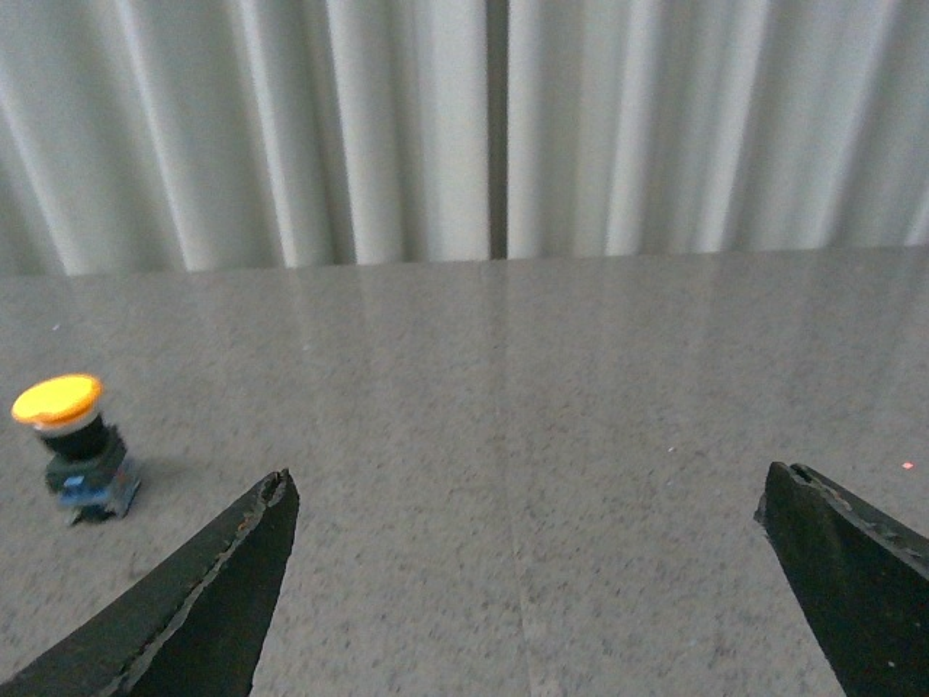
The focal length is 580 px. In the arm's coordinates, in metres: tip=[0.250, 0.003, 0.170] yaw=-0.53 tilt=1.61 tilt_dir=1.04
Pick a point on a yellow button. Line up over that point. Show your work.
Yellow button: at (73, 443)
Spot straight below the gripper: below the picture
Offset right in the picture: about -0.215 m
Offset up in the picture: about 0.160 m
Picture right, in the arm's axes = (cos(yaw), sin(yaw)) = (cos(-0.53), sin(-0.53)) = (0.863, -0.506)
Picture up, in the arm's axes = (-sin(yaw), cos(yaw)) = (0.506, 0.863)
Move = offset right * picture right + offset up * picture up = -0.215 * (0.863, -0.506) + 0.160 * (0.506, 0.863) = (-0.105, 0.247) m
Target = tip + move = (0.250, 0.003) + (-0.105, 0.247) = (0.145, 0.250) m
Length of the move = sqrt((-0.105)^2 + 0.247^2) = 0.268 m
Lined up to begin with (within 0.02 m)? 0.268 >= 0.02, so no
